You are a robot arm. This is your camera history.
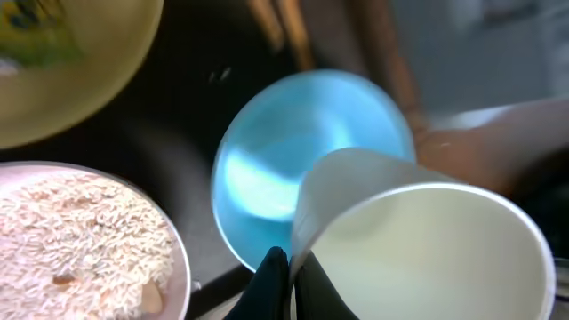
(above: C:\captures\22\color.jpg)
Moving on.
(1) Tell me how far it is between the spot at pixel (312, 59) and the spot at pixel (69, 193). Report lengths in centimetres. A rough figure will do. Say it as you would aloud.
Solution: sixteen centimetres
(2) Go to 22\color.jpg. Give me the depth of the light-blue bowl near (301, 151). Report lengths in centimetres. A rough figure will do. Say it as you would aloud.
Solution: twenty centimetres
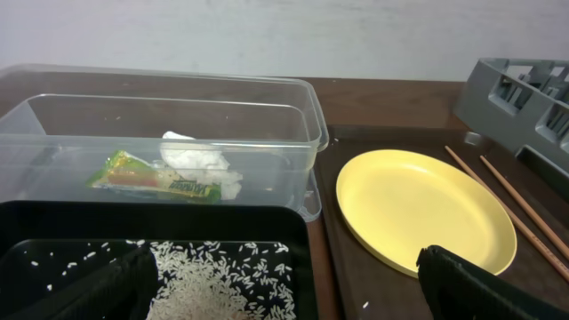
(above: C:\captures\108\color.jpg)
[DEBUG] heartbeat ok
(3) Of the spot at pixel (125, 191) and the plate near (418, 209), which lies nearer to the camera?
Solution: the spot at pixel (125, 191)
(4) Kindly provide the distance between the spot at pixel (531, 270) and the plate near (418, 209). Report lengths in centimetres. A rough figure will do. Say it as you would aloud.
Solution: eleven centimetres
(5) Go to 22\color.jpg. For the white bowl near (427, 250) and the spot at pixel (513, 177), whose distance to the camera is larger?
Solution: the spot at pixel (513, 177)
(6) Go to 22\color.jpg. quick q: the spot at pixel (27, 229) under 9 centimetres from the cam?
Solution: no
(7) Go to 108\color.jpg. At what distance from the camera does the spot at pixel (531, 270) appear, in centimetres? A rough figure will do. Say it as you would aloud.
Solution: twenty-seven centimetres
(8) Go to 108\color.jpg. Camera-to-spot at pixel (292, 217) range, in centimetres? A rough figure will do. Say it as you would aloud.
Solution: twenty-six centimetres
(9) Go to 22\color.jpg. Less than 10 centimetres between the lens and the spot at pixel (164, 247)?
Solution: no
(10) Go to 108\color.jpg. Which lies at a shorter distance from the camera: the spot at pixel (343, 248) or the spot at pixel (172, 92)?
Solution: the spot at pixel (343, 248)
